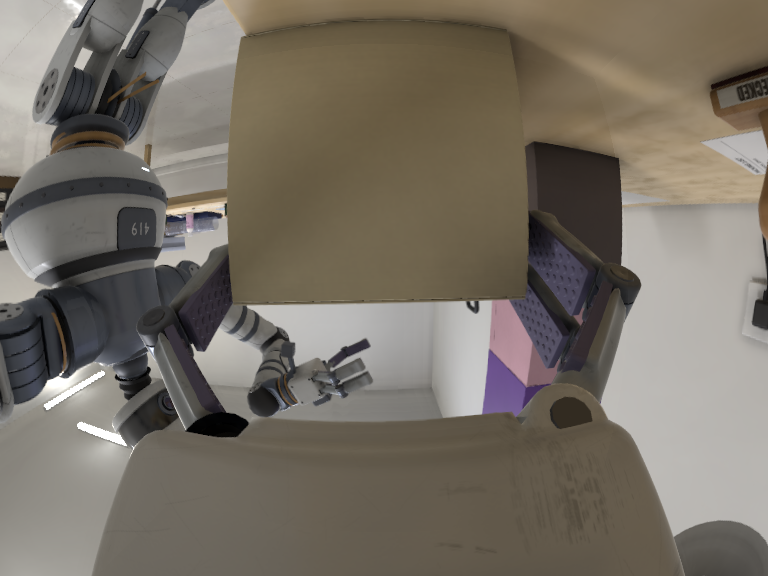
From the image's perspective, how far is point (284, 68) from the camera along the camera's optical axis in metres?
0.083

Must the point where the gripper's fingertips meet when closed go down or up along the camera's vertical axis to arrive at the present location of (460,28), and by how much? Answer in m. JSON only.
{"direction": "up", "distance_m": 0.078}

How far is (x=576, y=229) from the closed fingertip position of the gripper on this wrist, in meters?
0.192

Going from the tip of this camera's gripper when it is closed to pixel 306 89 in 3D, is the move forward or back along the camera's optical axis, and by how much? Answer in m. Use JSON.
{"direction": "back", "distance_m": 0.045}

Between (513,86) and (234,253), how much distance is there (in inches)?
4.31

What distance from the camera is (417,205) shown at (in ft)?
0.299

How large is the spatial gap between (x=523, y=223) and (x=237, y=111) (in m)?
0.102

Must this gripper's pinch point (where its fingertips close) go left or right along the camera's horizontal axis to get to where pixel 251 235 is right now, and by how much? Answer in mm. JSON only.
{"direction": "left", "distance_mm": 40}

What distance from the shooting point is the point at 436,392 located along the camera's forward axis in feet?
9.806

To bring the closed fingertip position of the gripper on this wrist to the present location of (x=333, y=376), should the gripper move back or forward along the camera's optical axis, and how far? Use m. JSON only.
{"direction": "forward", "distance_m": 0.331}

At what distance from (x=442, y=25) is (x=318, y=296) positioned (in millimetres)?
104

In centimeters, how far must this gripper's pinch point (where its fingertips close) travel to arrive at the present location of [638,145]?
23.1

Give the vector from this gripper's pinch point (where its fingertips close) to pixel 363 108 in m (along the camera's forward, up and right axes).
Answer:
(-0.044, 0.043, -0.005)

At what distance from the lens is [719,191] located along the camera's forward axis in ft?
0.725

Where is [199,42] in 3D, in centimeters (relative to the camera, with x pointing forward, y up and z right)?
(93.4, 113.1, -85.0)

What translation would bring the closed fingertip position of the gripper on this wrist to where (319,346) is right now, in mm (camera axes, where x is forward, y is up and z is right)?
(3020, -622, -669)

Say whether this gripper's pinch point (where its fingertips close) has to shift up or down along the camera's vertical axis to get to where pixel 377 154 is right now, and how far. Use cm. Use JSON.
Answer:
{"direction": "up", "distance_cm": 2.7}

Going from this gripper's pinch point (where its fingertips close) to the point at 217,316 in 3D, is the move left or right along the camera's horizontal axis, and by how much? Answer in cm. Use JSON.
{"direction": "left", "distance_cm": 6.0}

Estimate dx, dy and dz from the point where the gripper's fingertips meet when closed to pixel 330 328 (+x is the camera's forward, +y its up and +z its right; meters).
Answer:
(2.991, -0.426, -0.543)

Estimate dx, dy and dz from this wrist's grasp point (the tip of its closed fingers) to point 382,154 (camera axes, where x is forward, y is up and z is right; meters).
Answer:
(-0.041, 0.027, 0.001)
